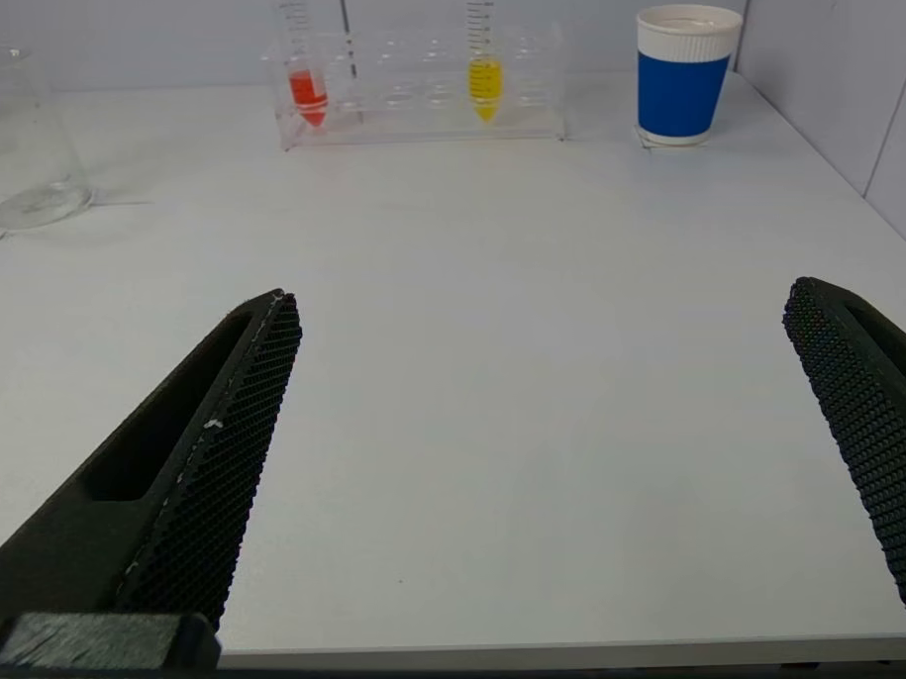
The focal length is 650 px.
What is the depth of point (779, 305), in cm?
34.6
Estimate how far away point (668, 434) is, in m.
0.275
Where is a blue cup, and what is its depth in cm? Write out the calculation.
Location: (688, 34)
Endpoints: (638, 75), (724, 75)
Size in pixels = 724 − 638 = 86 px
Actual size ≈ 6.3 cm
Depth = focal length × actual size / size in pixels = 650 × 6.3 / 86 = 47.6 cm
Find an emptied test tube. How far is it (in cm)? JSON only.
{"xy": [305, 76], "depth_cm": 51.8}
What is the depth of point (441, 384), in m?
0.303
